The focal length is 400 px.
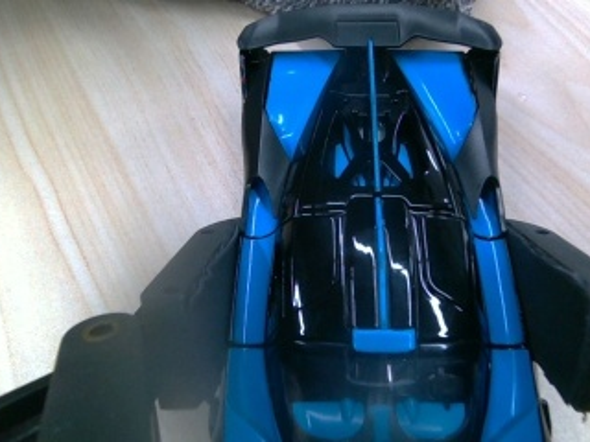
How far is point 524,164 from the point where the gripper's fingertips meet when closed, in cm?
5.8

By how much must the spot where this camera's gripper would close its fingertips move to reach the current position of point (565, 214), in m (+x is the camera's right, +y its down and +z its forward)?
(0.061, -0.008, 0.001)

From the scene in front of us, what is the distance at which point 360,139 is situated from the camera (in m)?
0.08

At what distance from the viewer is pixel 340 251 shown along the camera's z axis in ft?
0.24

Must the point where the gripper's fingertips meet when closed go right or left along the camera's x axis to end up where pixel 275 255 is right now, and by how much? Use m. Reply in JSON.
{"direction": "left", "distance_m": 0.023}

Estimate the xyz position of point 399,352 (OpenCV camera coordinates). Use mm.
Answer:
(18, 23, 68)

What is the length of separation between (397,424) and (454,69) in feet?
0.24

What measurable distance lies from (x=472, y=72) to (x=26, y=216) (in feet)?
0.44

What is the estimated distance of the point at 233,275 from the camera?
0.08 metres

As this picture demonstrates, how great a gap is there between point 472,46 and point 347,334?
0.07m

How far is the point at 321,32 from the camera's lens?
9.1cm

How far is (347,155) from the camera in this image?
82 mm

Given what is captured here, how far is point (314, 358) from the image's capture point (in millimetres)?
71

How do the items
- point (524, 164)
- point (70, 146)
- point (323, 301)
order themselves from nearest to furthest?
point (323, 301) → point (524, 164) → point (70, 146)

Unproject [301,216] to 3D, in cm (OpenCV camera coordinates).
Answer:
(0.1, -0.1, 7.9)

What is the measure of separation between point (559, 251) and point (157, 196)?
0.11m

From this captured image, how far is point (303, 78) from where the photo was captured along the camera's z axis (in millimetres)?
90

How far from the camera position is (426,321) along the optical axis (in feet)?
0.23

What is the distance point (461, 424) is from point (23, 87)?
0.568ft

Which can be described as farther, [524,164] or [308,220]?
[524,164]

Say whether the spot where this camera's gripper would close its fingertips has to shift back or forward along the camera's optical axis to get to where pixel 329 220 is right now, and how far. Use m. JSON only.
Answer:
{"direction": "back", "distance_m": 0.034}

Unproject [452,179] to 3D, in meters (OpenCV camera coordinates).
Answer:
(0.032, -0.008, 0.079)

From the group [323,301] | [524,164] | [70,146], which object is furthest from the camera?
[70,146]

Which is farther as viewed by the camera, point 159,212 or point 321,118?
point 159,212

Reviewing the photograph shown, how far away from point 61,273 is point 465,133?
11.5 centimetres

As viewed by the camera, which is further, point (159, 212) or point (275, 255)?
point (159, 212)

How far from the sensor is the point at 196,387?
2.79 inches
